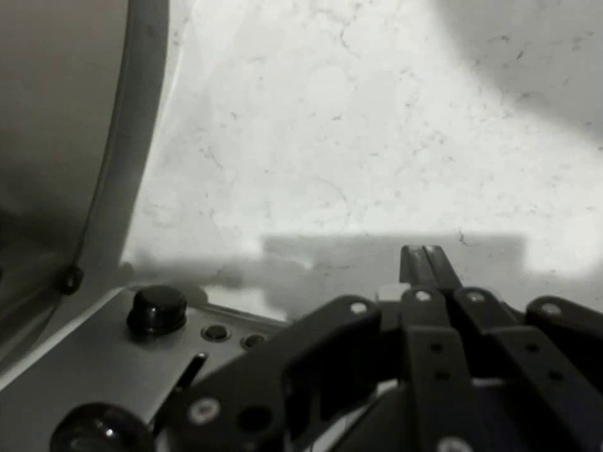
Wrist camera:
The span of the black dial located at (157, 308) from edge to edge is 2.9 centimetres.
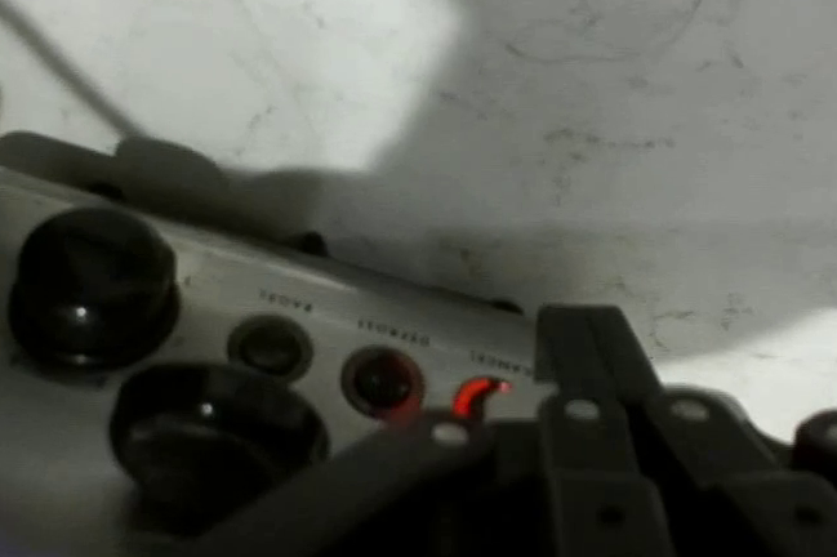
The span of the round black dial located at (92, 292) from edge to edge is 2.9 centimetres.
